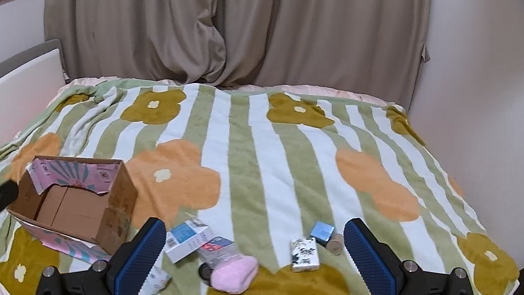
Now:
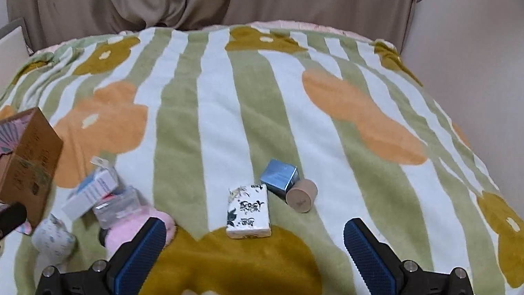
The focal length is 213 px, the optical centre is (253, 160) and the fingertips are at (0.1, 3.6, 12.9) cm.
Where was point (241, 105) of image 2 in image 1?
[294, 180]
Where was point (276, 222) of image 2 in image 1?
[322, 261]
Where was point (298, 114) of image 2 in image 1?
[333, 188]
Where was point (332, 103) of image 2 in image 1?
[356, 179]
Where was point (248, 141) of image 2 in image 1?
[299, 206]
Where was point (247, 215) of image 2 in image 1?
[305, 257]
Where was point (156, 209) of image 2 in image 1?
[243, 254]
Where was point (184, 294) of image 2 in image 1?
out of view
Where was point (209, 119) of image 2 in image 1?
[271, 188]
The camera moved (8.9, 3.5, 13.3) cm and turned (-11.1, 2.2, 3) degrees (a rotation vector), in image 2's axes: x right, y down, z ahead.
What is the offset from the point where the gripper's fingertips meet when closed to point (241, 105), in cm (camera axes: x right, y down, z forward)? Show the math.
Same point in image 1: (294, 180)
Lens distortion: small
With the camera's turn undone = (294, 180) rotated by (11.1, -2.2, -3) degrees = (286, 137)
Shift in x = 286 - 241 = 45 px
Pixels from centre = 286 - 253 = 33 px
Depth = (focal length * move right - pixels from centre * move ahead) / shift = (213 * 8.9 - 33 * 13.3) / 45 = (1895.7 - 438.9) / 45 = 1456.8 / 45 = 32.4 cm
Right of the camera ~ -2.0 cm
Down from the camera ~ -8.6 cm
From the fingertips = (right, down, depth) - fingertips = (-2.0, -8.6, 32.4) - (0.1, 3.6, 12.9) = (-2.1, -12.2, 19.5) cm
Would the fingertips close on that exact spot? no
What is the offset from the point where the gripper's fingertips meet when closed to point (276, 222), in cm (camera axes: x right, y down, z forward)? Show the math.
Same point in image 1: (322, 261)
Lens distortion: too large to triangulate
Depth by eye ~ 23.5 cm
Right of the camera ~ 2.6 cm
Down from the camera ~ 7.1 cm
From the fingertips = (right, down, depth) - fingertips = (2.6, 7.1, 23.5) - (0.1, 3.6, 12.9) = (2.5, 3.5, 10.6) cm
Would the fingertips close on that exact spot? no
